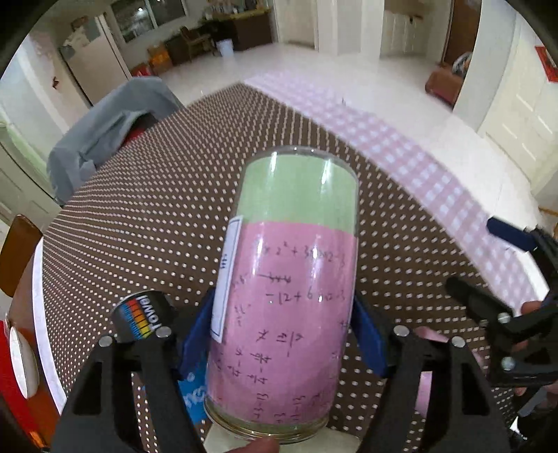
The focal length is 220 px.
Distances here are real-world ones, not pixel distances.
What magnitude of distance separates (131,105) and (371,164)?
25.34 inches

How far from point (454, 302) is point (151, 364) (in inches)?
9.67

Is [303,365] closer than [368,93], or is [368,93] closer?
[303,365]

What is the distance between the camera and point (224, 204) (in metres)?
0.234

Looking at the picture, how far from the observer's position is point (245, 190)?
0.324 ft

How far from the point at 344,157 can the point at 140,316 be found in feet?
0.887

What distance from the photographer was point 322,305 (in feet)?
0.254

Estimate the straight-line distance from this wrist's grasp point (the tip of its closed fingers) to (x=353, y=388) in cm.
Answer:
11.8

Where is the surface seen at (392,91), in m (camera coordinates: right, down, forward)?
(1.130, -1.431, 1.591)

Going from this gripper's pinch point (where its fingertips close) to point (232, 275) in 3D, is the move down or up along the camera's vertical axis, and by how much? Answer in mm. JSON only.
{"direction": "up", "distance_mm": 17}

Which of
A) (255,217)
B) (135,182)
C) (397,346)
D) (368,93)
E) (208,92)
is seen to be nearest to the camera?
(397,346)

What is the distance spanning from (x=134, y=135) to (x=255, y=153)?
46.4cm

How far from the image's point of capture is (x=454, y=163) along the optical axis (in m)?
1.141

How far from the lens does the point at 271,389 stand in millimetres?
67

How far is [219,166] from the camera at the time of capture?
10.31 inches

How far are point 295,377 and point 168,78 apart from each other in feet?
12.650

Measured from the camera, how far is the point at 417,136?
1280 mm

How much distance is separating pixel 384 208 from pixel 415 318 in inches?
4.65

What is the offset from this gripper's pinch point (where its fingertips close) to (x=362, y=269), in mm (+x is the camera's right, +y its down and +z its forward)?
(76, -1, 58)

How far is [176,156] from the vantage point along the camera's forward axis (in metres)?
0.286

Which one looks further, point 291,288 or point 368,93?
point 368,93

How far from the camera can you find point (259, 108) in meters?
0.315

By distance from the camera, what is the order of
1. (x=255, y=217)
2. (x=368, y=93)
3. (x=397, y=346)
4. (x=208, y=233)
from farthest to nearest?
(x=368, y=93)
(x=208, y=233)
(x=255, y=217)
(x=397, y=346)

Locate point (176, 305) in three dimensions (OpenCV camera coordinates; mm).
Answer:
(-105, 73, 189)

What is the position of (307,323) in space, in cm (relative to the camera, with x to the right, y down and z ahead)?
(1.0, 3.4, 7.4)

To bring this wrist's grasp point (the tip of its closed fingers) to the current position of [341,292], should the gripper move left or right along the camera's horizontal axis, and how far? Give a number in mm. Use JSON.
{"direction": "right", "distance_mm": 26}

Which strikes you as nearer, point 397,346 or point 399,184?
point 397,346
